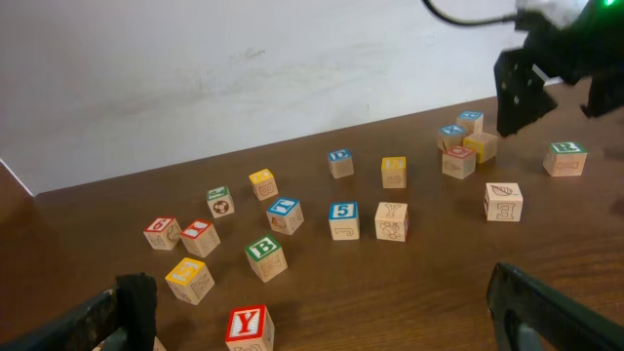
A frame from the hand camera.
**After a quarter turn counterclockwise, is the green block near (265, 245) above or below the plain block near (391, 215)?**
Below.

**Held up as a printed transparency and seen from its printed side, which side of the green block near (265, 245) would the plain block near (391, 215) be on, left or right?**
Right.

